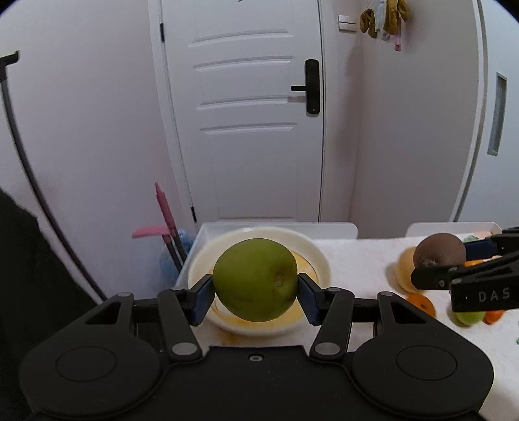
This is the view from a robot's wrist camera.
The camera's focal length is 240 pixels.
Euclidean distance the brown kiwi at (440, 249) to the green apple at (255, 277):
15.0 cm
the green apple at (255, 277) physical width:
4.9 cm
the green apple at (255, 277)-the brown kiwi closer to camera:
The green apple
